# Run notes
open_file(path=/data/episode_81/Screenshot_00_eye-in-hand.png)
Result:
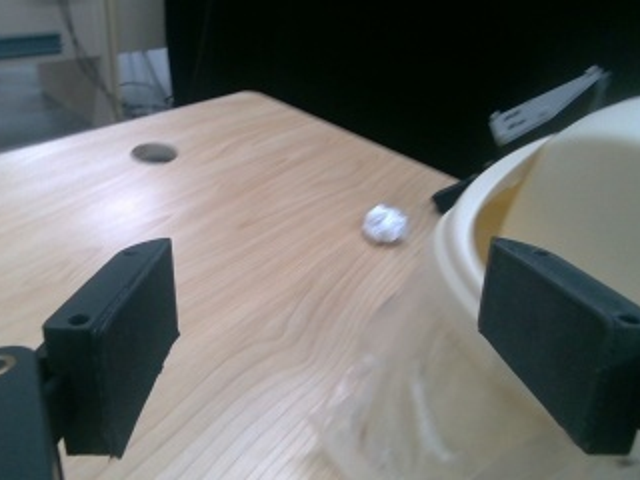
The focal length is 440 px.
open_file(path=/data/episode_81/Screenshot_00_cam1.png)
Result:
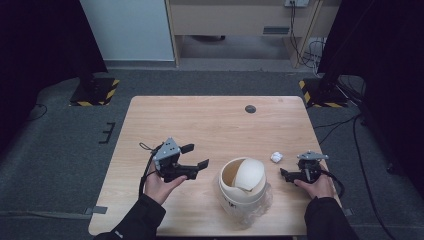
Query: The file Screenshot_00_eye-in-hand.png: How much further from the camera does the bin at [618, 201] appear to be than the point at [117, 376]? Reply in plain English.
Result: 10.5 centimeters more distance.
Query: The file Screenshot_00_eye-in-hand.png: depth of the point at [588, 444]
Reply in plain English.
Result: The camera is 7.6 centimeters from the point at [588, 444].
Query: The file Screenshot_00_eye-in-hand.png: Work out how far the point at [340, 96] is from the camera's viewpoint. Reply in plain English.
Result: Around 123.6 centimeters.
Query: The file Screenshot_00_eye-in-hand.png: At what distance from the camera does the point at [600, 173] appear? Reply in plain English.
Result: The camera is 17.7 centimeters from the point at [600, 173].
